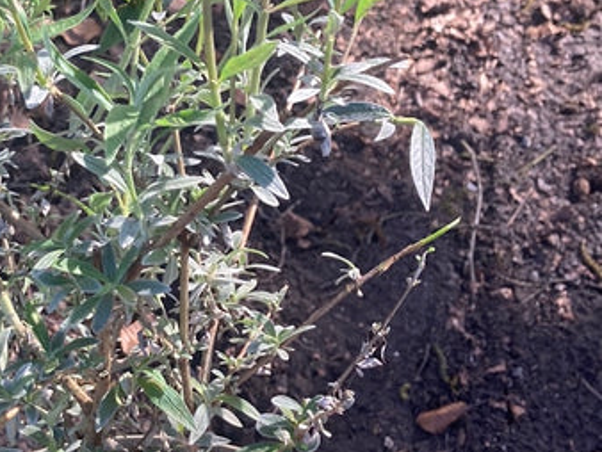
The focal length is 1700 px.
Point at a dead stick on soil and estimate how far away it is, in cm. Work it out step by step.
Pixel: (476, 217)
Endpoints: (469, 145), (472, 290)
Span in pixels = sqrt((472 - 469)^2 + (290 - 145)^2) = 145 px
Real span: about 9.4 cm
Depth = focal length * real span / span in pixels = 1700 * 9.4 / 145 = 110.2 cm
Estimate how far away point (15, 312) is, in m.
0.77
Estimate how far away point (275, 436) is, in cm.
75.9
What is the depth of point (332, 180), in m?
1.13
